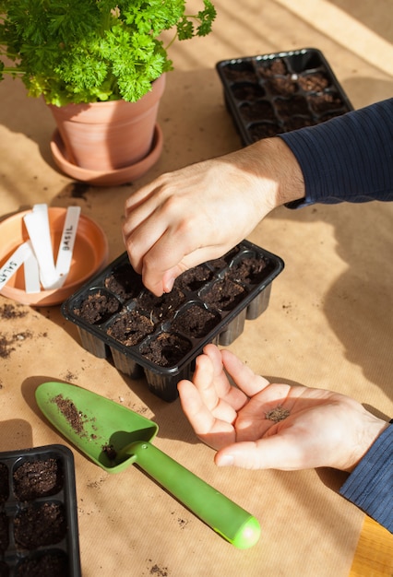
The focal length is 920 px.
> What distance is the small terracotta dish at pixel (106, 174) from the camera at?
106.3 cm
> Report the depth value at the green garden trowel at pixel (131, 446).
85.0 cm
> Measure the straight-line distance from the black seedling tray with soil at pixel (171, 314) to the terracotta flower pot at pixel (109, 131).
23.4 cm
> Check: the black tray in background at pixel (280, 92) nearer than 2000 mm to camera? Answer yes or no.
yes
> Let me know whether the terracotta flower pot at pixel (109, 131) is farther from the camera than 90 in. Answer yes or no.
no
